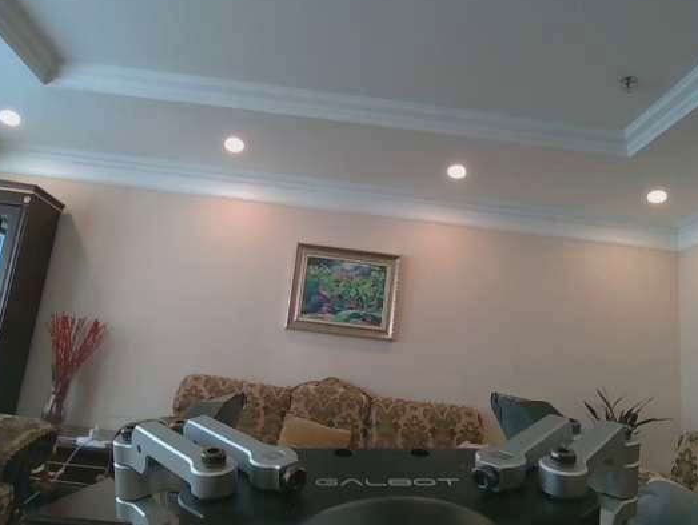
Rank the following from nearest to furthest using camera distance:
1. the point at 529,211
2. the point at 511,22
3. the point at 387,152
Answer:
the point at 511,22 < the point at 387,152 < the point at 529,211

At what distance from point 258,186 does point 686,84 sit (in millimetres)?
2737

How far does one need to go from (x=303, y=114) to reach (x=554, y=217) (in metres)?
2.173

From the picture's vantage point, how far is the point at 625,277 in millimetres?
4016

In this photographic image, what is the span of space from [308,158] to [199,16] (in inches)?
50.84

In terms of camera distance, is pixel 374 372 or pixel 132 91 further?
pixel 374 372

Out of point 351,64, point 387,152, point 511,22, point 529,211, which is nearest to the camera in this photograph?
point 511,22

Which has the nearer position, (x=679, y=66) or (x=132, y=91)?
(x=679, y=66)

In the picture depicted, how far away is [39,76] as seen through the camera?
115.08 inches

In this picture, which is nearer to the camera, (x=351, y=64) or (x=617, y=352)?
(x=351, y=64)

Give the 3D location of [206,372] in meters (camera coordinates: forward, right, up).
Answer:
(3.626, -1.004, -0.770)

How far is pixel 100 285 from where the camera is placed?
3.724 meters

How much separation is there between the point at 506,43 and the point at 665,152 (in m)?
1.317

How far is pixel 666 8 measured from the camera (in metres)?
2.171

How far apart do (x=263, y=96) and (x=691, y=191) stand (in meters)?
2.884

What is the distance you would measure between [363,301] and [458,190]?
1.077 metres

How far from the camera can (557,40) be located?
2.419 meters

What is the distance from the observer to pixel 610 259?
4.041m

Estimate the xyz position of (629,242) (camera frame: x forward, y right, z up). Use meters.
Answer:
(4.085, 2.185, 0.155)

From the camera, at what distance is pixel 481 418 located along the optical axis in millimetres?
3378

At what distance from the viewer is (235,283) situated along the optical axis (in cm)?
379.7

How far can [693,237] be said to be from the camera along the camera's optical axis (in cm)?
395.5

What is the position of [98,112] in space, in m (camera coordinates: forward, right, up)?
(3.298, -1.585, 0.944)
